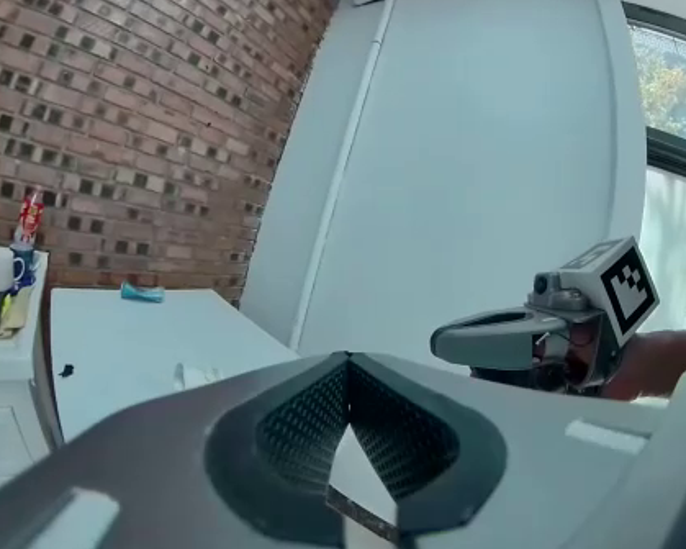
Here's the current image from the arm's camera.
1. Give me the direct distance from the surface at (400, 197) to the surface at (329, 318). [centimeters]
51.9 cm
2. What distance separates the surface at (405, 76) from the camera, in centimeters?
76.0 cm
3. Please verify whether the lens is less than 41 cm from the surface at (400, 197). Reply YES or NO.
NO
